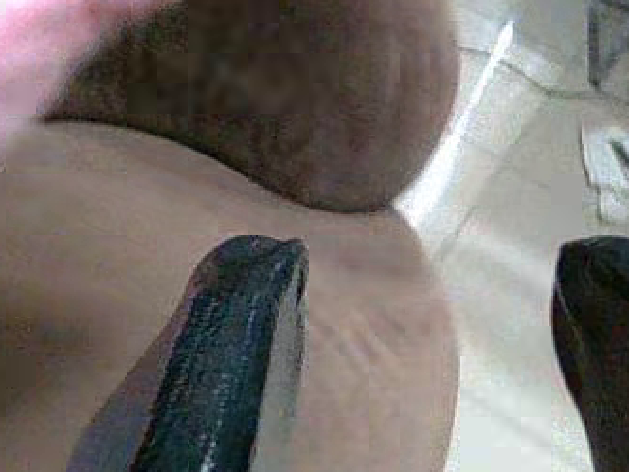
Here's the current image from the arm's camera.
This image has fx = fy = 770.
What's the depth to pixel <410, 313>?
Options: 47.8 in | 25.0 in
25.0 in
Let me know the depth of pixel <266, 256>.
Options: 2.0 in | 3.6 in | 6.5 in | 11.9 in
3.6 in
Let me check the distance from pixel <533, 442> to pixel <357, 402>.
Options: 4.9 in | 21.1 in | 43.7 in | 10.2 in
21.1 in
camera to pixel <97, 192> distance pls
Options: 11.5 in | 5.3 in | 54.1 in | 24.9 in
24.9 in
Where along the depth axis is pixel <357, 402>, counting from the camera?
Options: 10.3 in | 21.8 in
21.8 in
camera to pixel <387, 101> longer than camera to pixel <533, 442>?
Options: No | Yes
No
